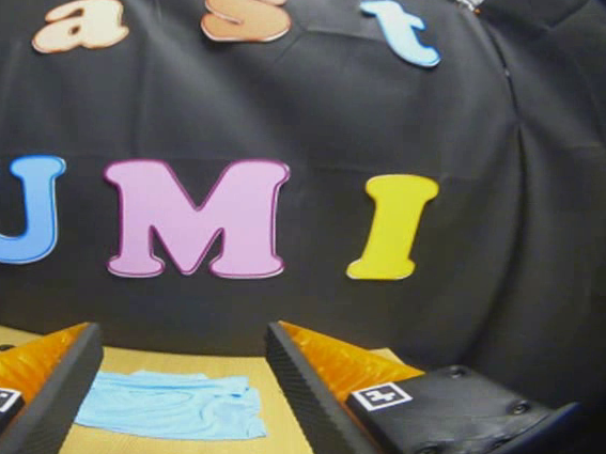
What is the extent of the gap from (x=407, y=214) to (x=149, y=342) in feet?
2.22

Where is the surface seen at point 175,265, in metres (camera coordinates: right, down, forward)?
(-0.252, 0.092, 0.651)

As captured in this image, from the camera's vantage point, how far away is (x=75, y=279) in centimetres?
60.6

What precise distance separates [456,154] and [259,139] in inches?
18.87

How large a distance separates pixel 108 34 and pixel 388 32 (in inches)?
25.66

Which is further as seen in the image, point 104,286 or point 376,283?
point 376,283

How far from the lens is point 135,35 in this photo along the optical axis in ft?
1.76

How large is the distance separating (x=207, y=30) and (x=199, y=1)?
0.09 m

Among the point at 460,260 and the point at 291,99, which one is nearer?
the point at 291,99

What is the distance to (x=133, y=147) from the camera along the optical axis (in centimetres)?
58.0

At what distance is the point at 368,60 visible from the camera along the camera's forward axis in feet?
2.20

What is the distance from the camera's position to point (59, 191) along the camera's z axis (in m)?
0.55

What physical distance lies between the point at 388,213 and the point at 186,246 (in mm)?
434

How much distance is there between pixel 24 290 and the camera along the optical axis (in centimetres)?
58.0

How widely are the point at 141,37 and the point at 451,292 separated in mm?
988

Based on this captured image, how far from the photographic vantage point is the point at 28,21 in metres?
0.44

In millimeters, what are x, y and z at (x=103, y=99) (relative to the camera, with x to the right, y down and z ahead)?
(-382, -289, 544)

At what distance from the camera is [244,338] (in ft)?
2.44

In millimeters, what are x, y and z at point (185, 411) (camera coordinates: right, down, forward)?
(-193, 428, 565)

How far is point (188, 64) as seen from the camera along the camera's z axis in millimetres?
582
